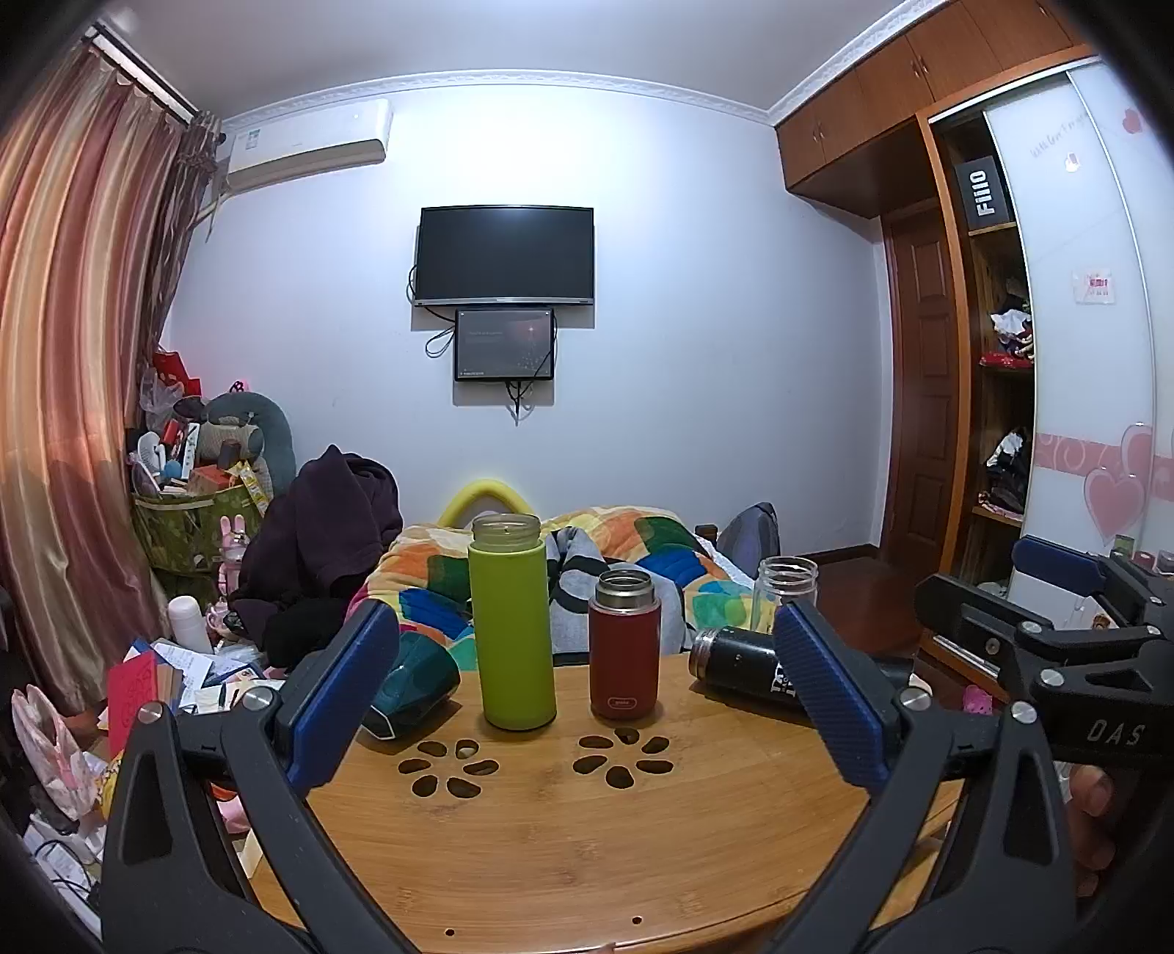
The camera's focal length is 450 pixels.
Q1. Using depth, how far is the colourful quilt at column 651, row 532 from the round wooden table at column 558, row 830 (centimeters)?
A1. 87.9 centimeters.

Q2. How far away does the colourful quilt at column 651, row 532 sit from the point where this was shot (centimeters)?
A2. 107.9 centimeters.

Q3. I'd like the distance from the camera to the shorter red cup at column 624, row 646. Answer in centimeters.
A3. 33.9 centimeters.

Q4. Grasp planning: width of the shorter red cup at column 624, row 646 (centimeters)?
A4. 5.7 centimeters.

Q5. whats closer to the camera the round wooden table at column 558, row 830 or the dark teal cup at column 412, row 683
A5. The round wooden table.

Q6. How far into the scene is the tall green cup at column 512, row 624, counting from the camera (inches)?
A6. 12.9 inches.

